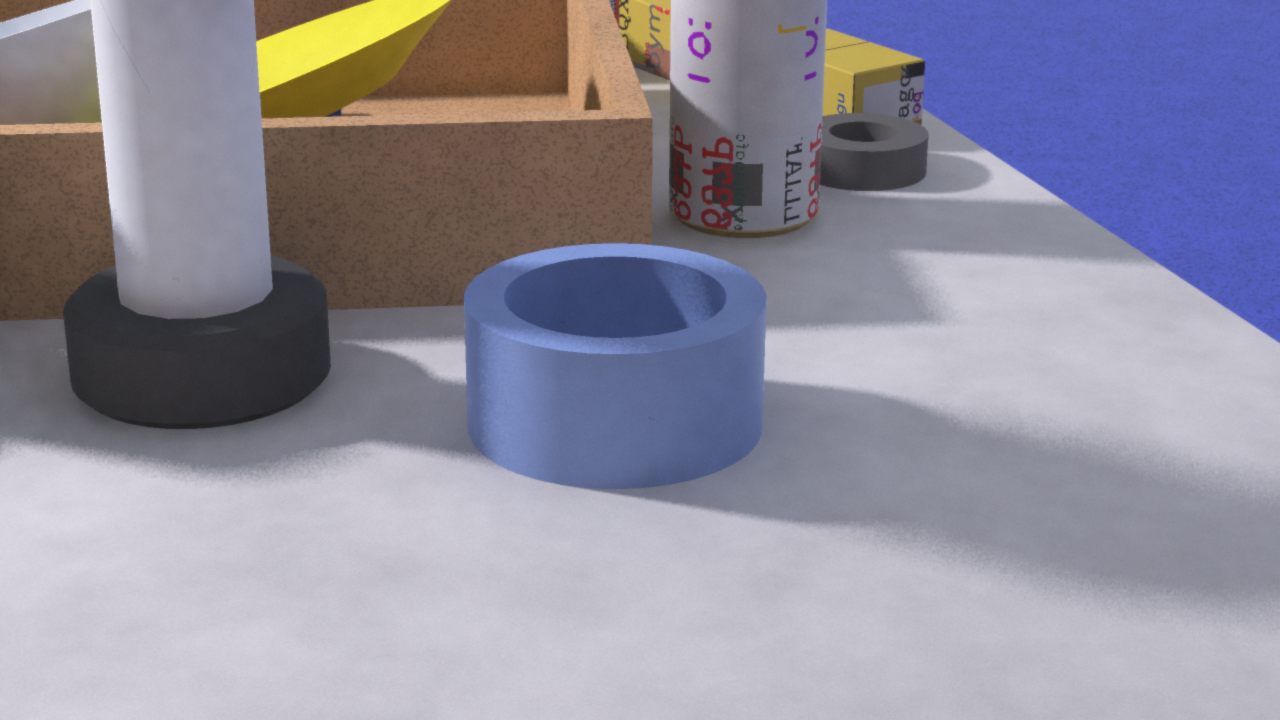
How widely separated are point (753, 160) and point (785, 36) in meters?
0.054

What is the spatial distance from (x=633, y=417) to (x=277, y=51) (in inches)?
15.86

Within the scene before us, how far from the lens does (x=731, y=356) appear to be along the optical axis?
0.718 metres

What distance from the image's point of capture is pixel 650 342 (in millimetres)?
708

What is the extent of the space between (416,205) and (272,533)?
200 millimetres

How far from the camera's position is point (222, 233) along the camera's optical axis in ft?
2.468

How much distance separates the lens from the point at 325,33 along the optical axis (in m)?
1.030

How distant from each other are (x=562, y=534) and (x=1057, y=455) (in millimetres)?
176

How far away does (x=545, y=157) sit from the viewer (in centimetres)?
84.6

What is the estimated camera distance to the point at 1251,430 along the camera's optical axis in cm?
76.2

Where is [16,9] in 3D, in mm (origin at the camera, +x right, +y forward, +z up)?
(-310, 1089, 174)

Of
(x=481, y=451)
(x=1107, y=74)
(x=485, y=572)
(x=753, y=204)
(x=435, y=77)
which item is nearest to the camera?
(x=485, y=572)

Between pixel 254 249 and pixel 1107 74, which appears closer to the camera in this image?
pixel 254 249

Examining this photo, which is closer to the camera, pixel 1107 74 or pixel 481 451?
pixel 481 451

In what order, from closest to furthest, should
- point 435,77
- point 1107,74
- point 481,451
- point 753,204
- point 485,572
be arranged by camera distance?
point 485,572, point 481,451, point 753,204, point 435,77, point 1107,74

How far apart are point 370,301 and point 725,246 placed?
160 millimetres

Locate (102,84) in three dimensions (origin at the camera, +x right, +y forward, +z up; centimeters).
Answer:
(-18.1, 73.9, 9.3)

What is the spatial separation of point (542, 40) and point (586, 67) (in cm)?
12.5

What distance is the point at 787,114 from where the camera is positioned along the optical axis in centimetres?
91.8

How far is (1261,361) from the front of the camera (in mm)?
818

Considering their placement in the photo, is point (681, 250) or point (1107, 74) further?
point (1107, 74)

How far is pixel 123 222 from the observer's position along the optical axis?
0.754 metres

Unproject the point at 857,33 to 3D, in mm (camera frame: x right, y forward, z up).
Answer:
(446, 4493, 670)
